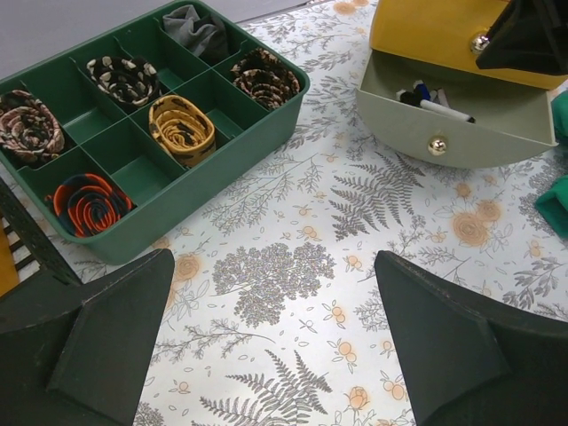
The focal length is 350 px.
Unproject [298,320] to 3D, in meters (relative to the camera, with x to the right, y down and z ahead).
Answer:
(0.022, 0.105, 0.350)

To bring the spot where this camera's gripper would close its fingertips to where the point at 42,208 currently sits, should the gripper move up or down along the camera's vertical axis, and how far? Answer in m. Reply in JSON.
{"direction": "up", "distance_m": 0.025}

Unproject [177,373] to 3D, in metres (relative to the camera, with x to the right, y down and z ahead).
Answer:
(-0.092, 0.146, 0.321)

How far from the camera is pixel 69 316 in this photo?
78 millimetres

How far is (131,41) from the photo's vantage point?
17.19 inches

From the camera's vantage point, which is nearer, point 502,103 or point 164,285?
point 164,285

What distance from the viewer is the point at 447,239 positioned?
40.6 centimetres

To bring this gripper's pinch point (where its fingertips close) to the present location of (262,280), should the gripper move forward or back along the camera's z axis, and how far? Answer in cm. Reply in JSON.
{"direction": "forward", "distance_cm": 21.9}

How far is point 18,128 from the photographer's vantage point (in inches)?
15.26

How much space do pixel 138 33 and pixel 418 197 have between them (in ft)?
1.34

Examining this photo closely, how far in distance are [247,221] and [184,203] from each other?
0.07 meters

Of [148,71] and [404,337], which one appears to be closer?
[404,337]

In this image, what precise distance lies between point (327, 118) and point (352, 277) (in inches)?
9.09

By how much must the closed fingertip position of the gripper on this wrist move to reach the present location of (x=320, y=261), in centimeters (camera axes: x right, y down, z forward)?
(4.9, 3.2, 23.4)

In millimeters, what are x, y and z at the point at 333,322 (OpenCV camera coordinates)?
(57, 107, 352)

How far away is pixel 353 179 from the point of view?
438 mm

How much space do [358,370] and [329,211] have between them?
0.573 feet

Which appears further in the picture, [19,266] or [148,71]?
[148,71]

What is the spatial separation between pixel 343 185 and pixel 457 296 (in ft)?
1.14

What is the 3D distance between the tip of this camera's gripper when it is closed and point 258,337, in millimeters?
217

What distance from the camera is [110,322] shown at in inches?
3.78

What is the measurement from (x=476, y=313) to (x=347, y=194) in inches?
13.88

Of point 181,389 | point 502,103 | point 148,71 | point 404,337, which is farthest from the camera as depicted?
point 502,103

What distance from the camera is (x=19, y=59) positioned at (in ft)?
1.58

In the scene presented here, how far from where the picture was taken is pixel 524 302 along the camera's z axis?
0.37m

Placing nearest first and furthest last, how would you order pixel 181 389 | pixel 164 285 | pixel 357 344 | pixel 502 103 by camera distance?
pixel 164 285 → pixel 181 389 → pixel 357 344 → pixel 502 103

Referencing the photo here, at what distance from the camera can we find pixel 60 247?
0.37 m
